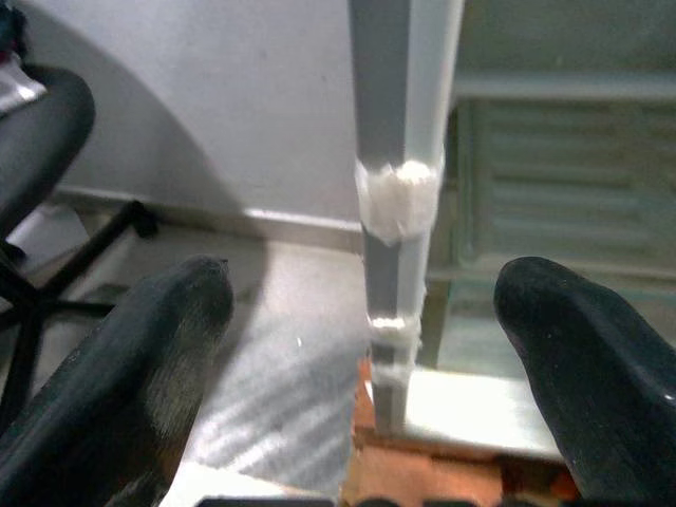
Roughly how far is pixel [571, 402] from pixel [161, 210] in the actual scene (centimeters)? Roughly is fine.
I get 101 centimeters.
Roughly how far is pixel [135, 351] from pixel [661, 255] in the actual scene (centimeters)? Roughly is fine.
I get 39 centimeters.
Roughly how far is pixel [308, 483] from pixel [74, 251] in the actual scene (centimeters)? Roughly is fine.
I get 74 centimeters.
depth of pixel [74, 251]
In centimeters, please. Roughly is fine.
It's 98 centimeters away.
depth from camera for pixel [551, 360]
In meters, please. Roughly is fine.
The depth is 0.08 meters.
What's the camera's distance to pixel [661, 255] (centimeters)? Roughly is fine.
Approximately 33 centimeters.
